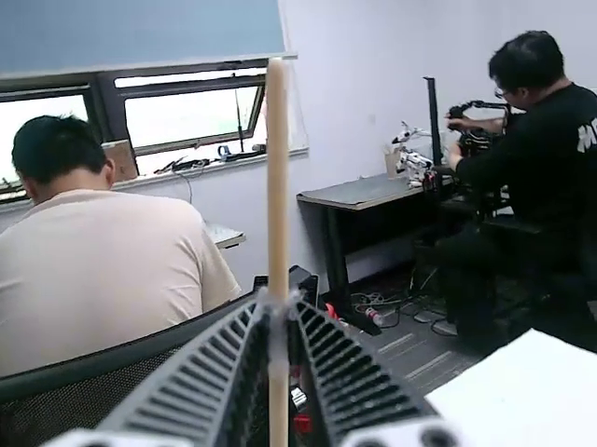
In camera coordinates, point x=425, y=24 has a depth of 278cm.
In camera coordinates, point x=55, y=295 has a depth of 63cm.
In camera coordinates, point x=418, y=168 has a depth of 226cm.
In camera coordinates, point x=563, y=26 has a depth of 259cm.
